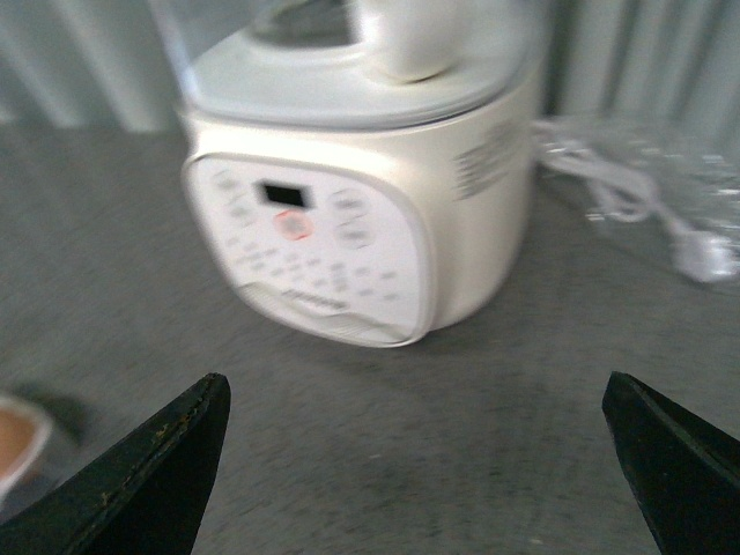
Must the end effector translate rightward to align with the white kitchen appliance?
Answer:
No
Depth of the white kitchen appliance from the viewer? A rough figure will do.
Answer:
0.21 m
